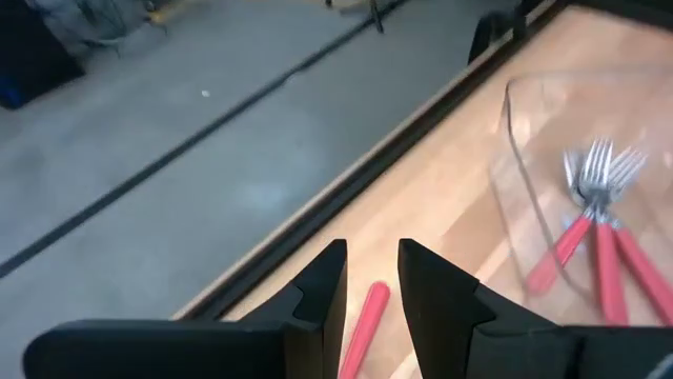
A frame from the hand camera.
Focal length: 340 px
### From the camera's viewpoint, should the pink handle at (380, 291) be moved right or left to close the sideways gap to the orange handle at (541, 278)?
right

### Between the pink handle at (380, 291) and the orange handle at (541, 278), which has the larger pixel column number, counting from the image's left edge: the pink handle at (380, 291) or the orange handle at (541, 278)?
the orange handle

